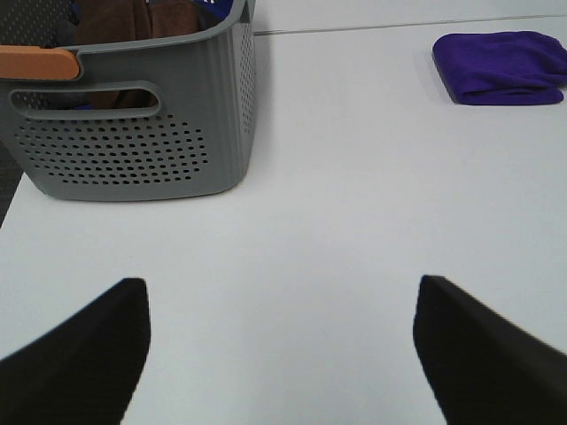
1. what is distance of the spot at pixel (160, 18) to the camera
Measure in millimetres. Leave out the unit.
523
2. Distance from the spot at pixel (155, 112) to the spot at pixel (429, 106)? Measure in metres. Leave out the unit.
0.366
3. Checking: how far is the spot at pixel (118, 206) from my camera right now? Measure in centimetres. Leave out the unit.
48.3
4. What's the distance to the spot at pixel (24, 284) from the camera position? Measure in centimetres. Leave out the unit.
42.4
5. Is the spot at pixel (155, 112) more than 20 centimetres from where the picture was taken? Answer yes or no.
Yes
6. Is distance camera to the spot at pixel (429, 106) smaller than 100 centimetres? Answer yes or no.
Yes
